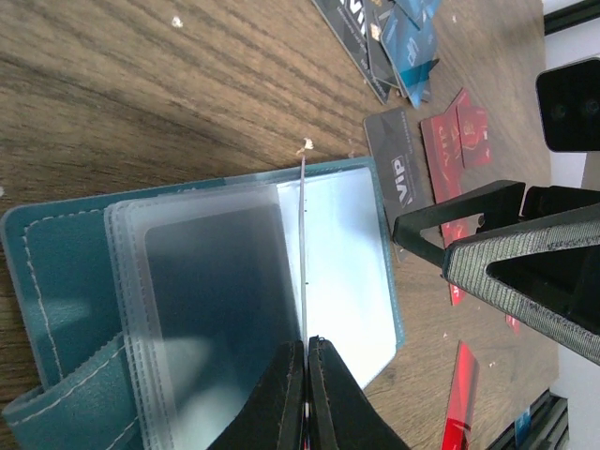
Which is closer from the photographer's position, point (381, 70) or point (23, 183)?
point (23, 183)

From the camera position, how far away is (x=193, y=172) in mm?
118

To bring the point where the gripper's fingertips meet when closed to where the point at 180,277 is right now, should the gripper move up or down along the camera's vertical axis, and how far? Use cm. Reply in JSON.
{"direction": "up", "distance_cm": 2.3}

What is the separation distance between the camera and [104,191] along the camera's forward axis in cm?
9.8

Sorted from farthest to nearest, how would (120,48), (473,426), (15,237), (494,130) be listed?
(494,130)
(473,426)
(120,48)
(15,237)

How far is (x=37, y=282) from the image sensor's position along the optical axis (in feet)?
0.268

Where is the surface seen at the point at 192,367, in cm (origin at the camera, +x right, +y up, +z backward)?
(-2.8, -3.5, -9.2)

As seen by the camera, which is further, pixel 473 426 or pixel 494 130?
pixel 494 130

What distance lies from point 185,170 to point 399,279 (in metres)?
0.147

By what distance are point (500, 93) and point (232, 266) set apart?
438 mm

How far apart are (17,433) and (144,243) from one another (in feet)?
0.142

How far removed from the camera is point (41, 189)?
0.087 metres

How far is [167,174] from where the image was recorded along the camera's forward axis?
0.112 m

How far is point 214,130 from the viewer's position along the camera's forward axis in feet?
0.411

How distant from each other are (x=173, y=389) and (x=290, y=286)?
0.051m

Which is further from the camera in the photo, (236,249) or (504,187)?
(504,187)

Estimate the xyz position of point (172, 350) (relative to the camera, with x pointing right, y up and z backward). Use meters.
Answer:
(-0.032, -0.029, -0.088)

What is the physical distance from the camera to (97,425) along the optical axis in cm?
7.8

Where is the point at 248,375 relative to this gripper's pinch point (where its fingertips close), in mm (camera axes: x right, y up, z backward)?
(-17, -8, -12)

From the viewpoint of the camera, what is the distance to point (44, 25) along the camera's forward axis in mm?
89

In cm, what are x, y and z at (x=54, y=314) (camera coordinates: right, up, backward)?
(-5.7, -2.0, -8.4)

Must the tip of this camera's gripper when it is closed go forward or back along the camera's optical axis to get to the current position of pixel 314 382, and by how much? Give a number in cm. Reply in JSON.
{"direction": "back", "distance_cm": 2.3}

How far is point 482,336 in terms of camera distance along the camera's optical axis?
0.325 m

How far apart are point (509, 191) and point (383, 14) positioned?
0.127 metres

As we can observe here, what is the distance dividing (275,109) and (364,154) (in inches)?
2.57

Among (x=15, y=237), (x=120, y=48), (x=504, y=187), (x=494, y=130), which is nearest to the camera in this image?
(x=15, y=237)

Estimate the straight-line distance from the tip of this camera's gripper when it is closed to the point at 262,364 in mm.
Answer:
22
